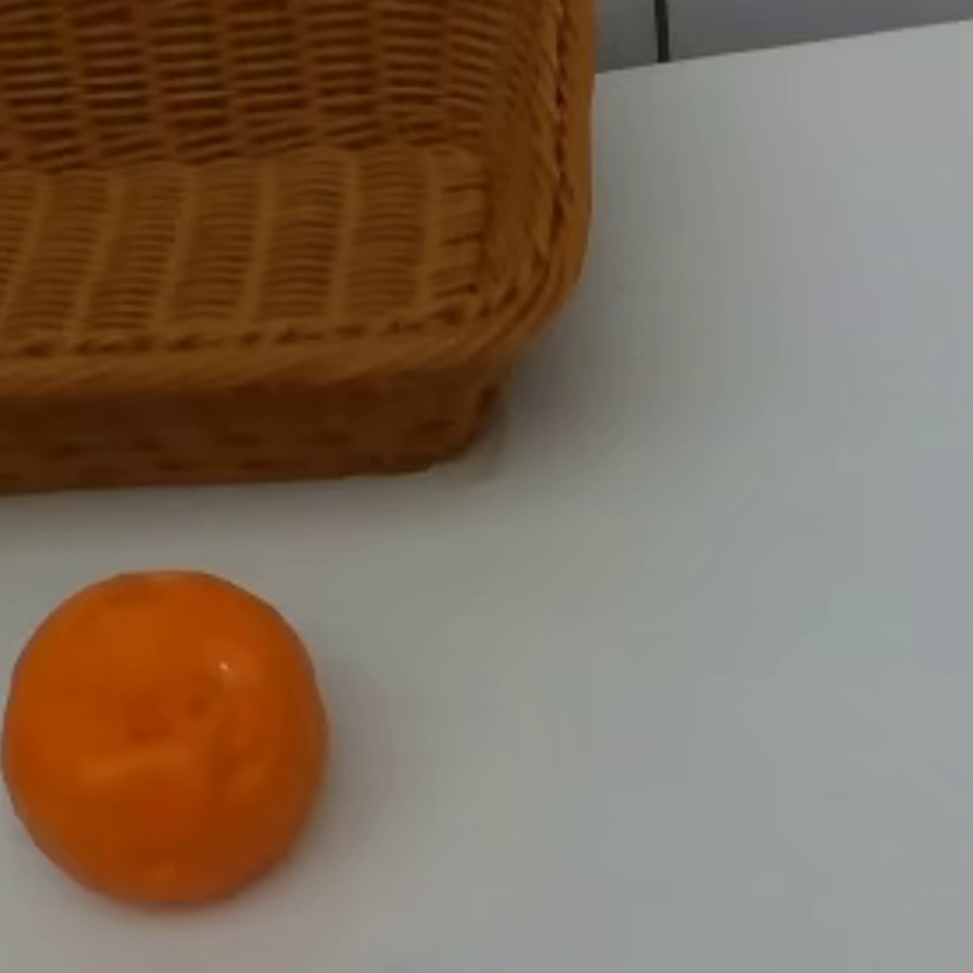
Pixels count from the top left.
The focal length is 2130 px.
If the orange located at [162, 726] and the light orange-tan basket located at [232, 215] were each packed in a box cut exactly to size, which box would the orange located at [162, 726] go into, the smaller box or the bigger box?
the smaller box

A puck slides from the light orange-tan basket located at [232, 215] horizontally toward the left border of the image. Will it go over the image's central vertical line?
no

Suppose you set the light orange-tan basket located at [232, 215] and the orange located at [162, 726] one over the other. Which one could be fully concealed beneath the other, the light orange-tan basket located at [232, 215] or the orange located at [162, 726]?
the orange

